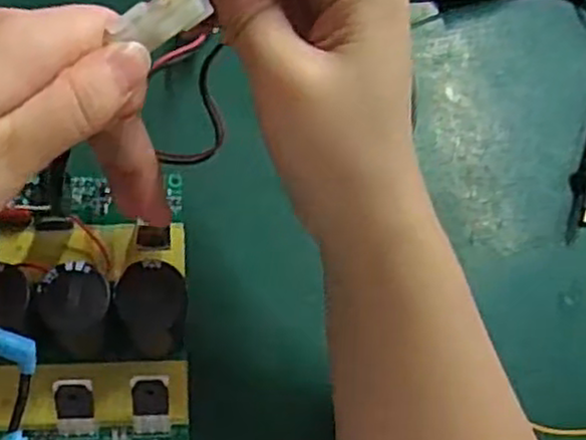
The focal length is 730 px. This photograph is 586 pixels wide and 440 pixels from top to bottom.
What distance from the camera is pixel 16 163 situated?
212mm

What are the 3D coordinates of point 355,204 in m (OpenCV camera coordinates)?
(0.020, -0.005, 0.248)

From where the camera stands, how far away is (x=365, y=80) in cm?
23.9

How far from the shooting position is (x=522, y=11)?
0.43m

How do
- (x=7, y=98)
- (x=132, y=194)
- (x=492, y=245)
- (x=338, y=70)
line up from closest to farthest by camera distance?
(x=7, y=98) < (x=338, y=70) < (x=132, y=194) < (x=492, y=245)

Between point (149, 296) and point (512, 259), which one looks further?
point (512, 259)

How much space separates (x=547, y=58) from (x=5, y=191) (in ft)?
1.05

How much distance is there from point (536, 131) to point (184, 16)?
234 millimetres

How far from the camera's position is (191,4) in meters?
0.24

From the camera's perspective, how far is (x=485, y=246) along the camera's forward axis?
375mm

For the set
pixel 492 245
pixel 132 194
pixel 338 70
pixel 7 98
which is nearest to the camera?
pixel 7 98

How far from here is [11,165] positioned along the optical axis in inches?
8.32

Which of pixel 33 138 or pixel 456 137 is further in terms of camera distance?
pixel 456 137

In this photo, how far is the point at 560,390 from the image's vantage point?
35.6 cm

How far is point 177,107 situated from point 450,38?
15.6cm

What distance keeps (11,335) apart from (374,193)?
142 mm

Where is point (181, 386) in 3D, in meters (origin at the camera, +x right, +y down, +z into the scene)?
(-0.050, 0.074, 0.322)

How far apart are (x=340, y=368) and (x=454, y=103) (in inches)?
7.03

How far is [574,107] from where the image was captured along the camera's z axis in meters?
0.41

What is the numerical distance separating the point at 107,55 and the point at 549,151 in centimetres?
25.9

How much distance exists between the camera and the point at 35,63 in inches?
8.47

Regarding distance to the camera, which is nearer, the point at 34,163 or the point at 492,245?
the point at 34,163

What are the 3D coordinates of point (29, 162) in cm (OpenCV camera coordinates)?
(-7.9, -1.7, 21.4)
